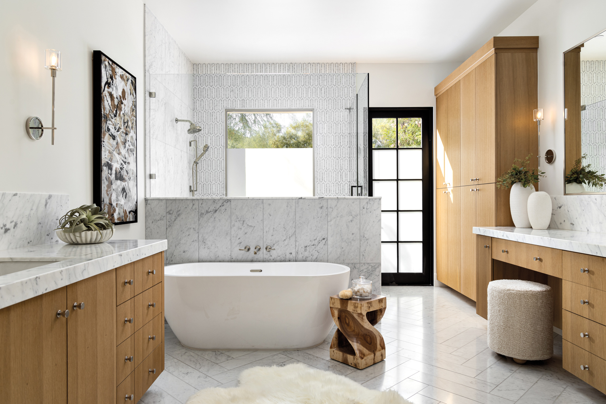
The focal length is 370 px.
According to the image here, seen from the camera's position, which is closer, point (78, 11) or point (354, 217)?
point (78, 11)

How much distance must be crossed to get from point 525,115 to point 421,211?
177 cm

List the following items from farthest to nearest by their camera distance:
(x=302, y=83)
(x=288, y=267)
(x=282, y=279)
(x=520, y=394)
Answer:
1. (x=302, y=83)
2. (x=288, y=267)
3. (x=282, y=279)
4. (x=520, y=394)

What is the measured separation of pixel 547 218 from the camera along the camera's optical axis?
2811 mm

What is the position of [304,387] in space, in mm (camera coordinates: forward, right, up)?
(1919, 7, -953)

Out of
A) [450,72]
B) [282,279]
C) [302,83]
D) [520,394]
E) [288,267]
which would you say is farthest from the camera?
[450,72]

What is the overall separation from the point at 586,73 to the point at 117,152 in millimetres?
3403

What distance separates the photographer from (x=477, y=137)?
3.56 metres

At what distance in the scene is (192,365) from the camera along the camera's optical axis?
237cm

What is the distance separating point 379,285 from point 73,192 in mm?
2358

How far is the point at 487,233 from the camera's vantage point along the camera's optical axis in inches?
119

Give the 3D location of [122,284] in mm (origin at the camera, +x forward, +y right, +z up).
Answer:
(1579, -762, -347)

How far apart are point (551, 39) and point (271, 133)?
2.61 m

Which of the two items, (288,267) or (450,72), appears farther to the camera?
(450,72)

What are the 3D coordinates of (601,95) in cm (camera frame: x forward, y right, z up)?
(254, 203, 72)

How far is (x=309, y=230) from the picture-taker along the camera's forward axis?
3.21 metres

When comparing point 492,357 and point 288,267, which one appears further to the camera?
point 288,267

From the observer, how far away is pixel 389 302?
154 inches

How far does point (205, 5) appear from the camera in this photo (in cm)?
325

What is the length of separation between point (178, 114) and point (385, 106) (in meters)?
2.49

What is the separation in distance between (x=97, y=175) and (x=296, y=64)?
3.09 metres

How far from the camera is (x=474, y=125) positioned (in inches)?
143

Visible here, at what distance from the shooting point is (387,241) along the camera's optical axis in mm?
4730
